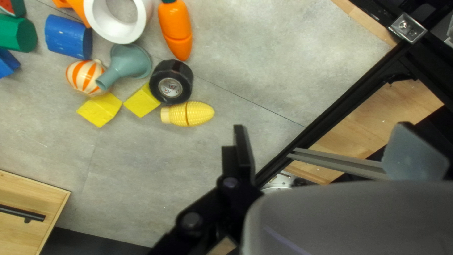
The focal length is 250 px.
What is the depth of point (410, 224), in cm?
6.9
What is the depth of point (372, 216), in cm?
7.1
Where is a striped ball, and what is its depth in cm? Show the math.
Position in the image: (84, 71)
Opposite edges: (83, 60), (87, 95)
Span in the image = √((87 - 83)² + (95 - 60)²) = 35 px
Actual span ≈ 4.2 cm
Distance = focal length × actual span / span in the image = 250 × 4.2 / 35 = 30.0 cm
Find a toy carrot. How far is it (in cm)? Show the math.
Position in the image: (173, 13)
Opposite edges: (162, 32), (190, 27)
Span in the image = √((190 - 162)² + (32 - 27)²) = 28 px
Actual span ≈ 3.2 cm
Distance = focal length × actual span / span in the image = 250 × 3.2 / 28 = 28.6 cm
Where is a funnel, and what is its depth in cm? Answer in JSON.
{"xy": [129, 57], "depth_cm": 31.9}
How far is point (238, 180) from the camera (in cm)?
10.7
